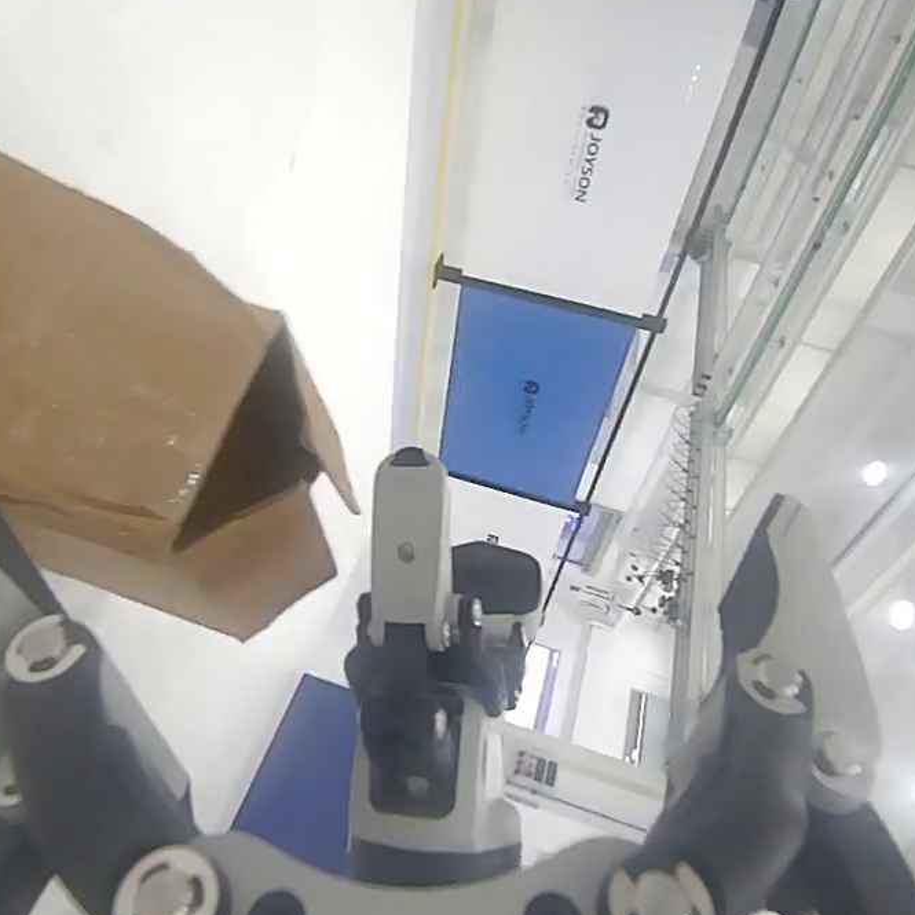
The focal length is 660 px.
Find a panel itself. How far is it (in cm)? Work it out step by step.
Location: (531, 372)
Edges: (450, 371), (602, 417)
Apparent span = √((602 − 450)² + (417 − 371)²) = 159 px
Actual span ≈ 93.4 cm
Depth = focal length × actual span ÷ apparent span = 660 × 93.4 ÷ 159 = 387.7 cm
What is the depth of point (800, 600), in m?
0.098
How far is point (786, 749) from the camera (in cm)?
7.6
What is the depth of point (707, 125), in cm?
269.7
